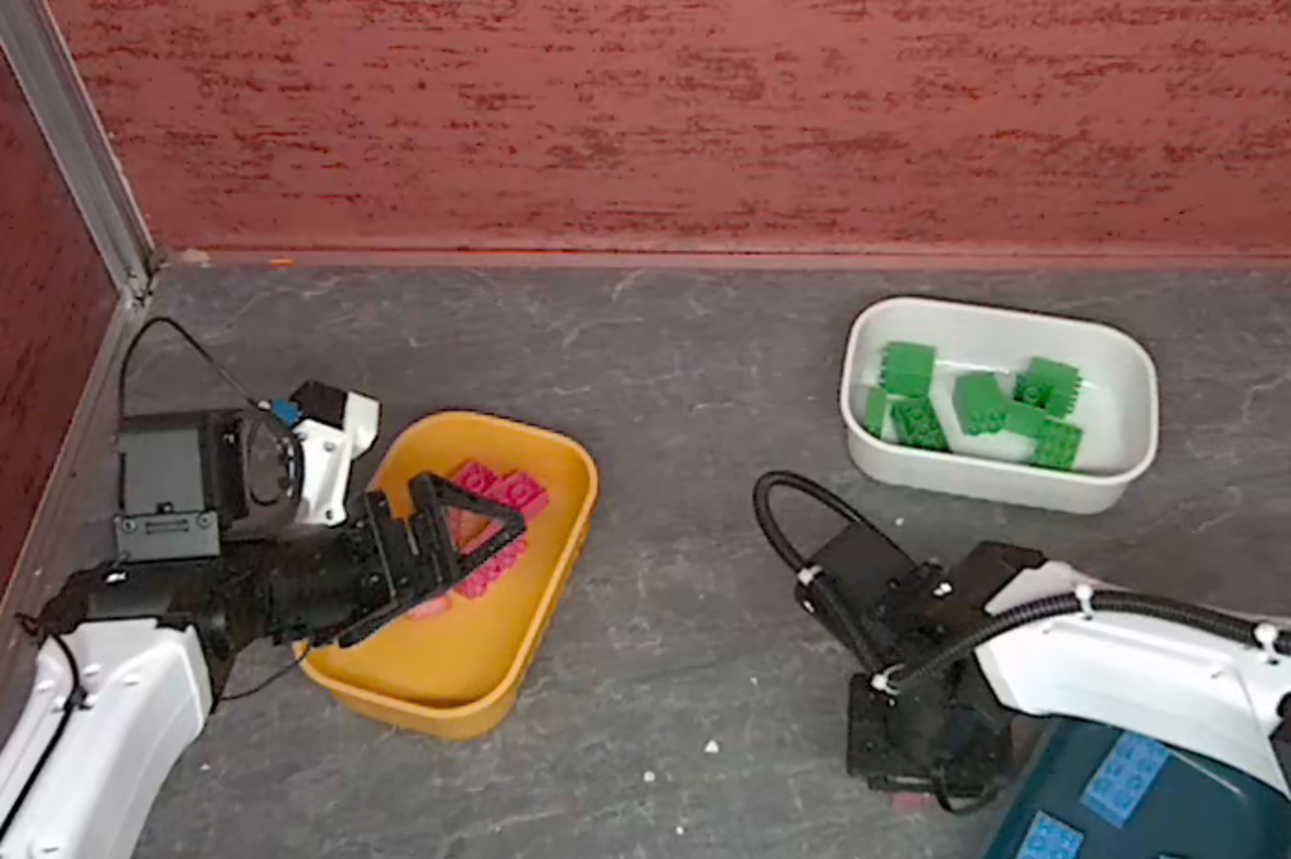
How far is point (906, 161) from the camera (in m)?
1.195
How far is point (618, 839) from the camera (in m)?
0.895
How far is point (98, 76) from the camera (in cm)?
113.3
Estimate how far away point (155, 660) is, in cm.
57.2
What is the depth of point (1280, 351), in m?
1.202
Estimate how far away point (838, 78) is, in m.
1.119
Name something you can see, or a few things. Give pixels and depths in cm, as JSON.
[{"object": "green long brick", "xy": [910, 419], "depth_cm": 110.8}, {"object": "green brick", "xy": [1050, 388], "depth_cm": 111.1}, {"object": "yellow plastic bin", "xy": [489, 647], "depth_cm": 100.2}, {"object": "white plastic bin", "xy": [1118, 413], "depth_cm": 113.2}]
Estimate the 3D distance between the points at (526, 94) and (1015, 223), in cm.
46.8
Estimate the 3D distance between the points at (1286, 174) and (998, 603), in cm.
72.5
